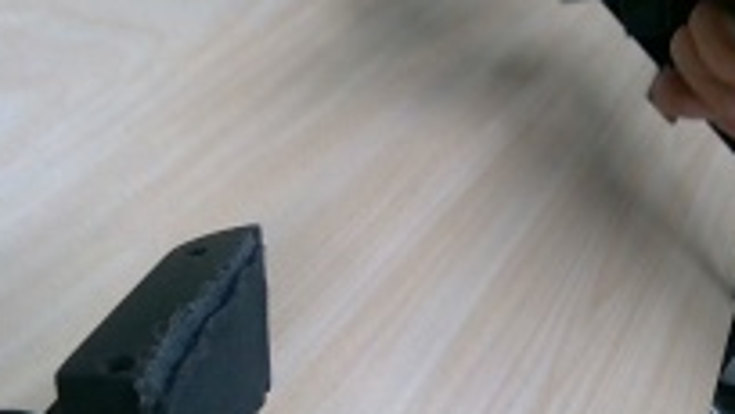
* **the spot at (567, 232) camera depth:** 30.4 cm.
* **the spot at (203, 27) camera depth:** 25.1 cm.
* **the spot at (495, 181) camera depth:** 29.4 cm.
* **the spot at (653, 315) camera depth:** 31.0 cm.
* **the spot at (711, 253) camera depth:** 36.2 cm.
* **the spot at (73, 239) camera depth:** 19.2 cm.
* **the spot at (614, 70) camera depth:** 39.7 cm.
